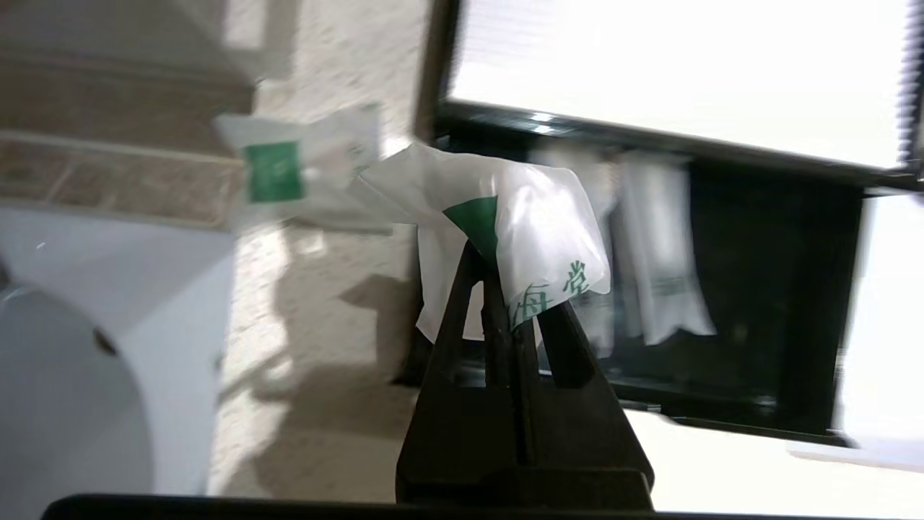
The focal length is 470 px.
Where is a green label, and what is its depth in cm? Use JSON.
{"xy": [274, 168], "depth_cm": 26.1}
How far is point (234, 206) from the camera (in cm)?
26.1
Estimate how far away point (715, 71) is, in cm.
22.0
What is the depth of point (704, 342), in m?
0.265
